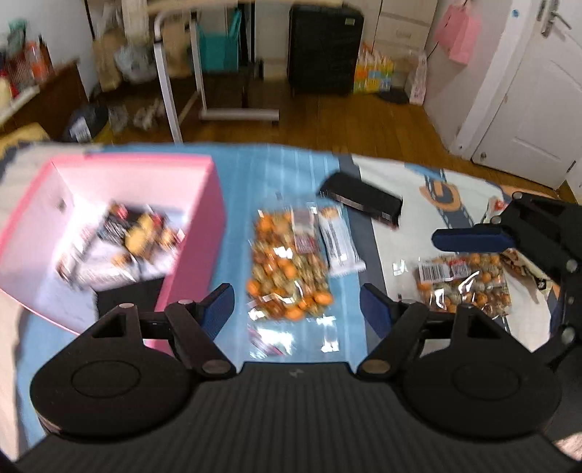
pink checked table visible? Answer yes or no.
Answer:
No.
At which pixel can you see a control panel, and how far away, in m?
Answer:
I can't see the control panel here.
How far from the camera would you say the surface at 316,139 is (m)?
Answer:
About 1.172 m.
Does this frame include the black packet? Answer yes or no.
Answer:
Yes.
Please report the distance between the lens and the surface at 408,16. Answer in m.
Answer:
About 1.132 m.
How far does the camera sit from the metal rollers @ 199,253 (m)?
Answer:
I can't tell, because I don't see any metal rollers.
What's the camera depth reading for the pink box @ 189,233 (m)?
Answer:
About 0.220 m.
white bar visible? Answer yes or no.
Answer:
Yes.
